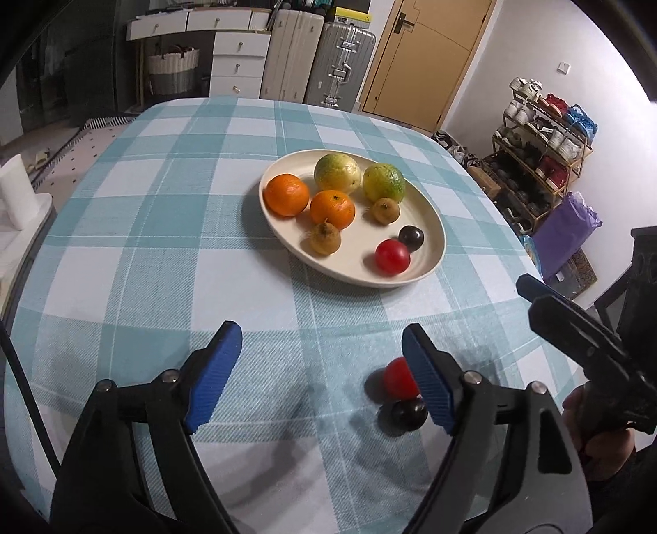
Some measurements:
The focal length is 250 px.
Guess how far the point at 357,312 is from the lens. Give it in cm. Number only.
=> 19.5
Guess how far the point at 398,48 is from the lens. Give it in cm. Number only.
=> 151.9
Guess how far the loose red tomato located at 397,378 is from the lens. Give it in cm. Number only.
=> 14.2
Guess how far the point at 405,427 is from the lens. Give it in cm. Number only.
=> 13.1
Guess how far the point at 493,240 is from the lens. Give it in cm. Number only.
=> 33.3
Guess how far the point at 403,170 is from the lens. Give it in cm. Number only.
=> 38.3
